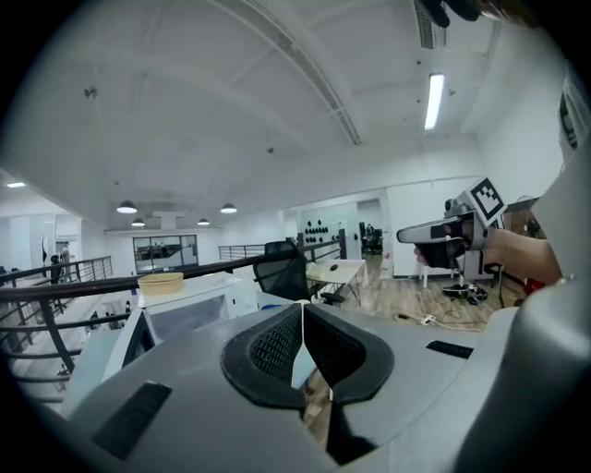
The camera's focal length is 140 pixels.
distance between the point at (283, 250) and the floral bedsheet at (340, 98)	not in the image
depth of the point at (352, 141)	3.00 m
